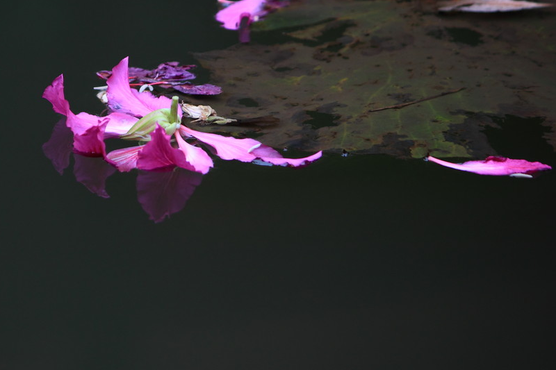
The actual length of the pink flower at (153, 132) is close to 0.111m.
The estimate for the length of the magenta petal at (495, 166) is 0.048m.
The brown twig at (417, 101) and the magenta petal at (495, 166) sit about 0.053m from each other.
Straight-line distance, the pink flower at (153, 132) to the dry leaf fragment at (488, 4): 0.227m.
